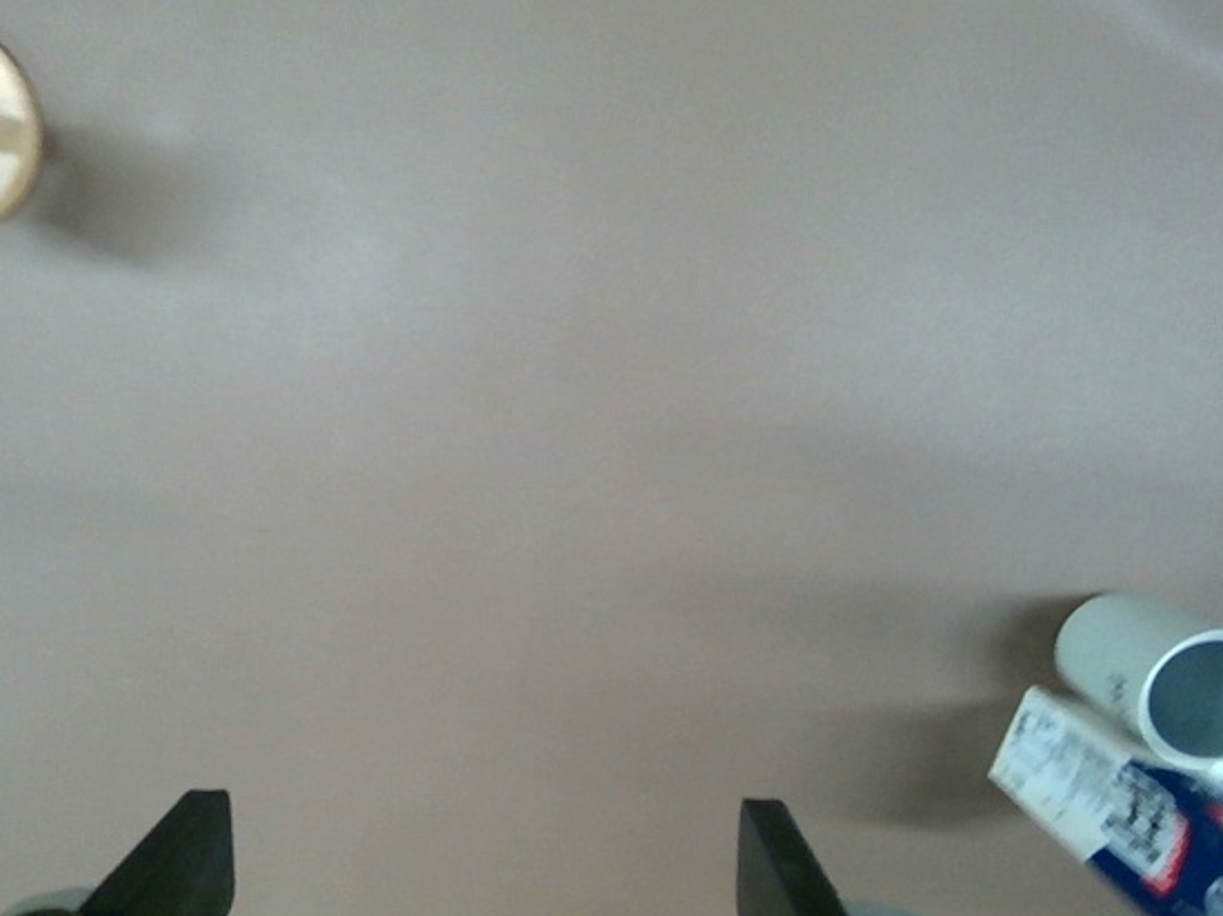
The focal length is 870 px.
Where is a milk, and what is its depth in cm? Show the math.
Position in the image: (1135, 819)
Edges: (1104, 876), (1189, 779)
Apparent span = sqrt((1189 - 1104)^2 + (876 - 779)^2) = 129 px
Actual span: about 7.3 cm
Distance from the camera = focal length * actual span / apparent span = 870 * 7.3 / 129 = 49.2 cm
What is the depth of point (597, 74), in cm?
52.9
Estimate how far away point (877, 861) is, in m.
0.631
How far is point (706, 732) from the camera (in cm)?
61.3
